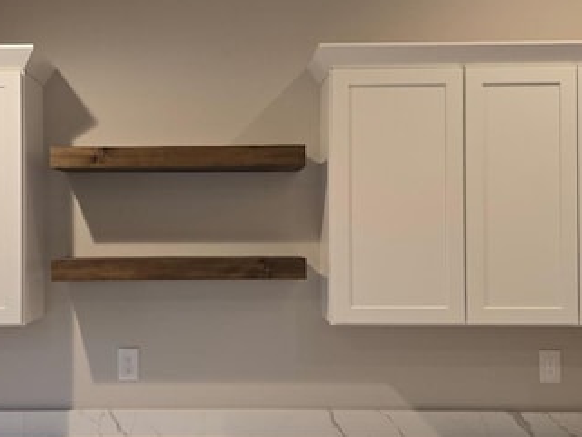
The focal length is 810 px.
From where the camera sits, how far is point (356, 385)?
278 centimetres

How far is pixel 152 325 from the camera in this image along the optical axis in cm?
274

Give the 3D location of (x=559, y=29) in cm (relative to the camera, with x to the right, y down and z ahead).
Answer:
(89, -63, 283)

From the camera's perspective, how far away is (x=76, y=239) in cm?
272

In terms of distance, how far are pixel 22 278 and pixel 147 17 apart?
100 cm

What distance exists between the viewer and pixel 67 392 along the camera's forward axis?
2.71m

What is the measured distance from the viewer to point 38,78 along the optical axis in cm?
262

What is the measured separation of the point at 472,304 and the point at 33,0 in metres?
1.75

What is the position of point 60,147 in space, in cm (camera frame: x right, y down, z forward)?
(-77, -24, 264)

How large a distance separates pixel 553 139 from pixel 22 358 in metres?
1.85

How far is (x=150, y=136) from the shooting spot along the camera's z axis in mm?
2746

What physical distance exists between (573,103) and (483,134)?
28 cm

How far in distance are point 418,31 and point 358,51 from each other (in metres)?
0.42

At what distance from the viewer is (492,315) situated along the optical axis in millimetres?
2493

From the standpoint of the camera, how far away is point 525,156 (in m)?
2.50

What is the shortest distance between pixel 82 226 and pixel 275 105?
2.56 feet

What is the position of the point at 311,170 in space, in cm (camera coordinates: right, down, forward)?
(7, -16, 280)

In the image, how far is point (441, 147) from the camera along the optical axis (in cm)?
249
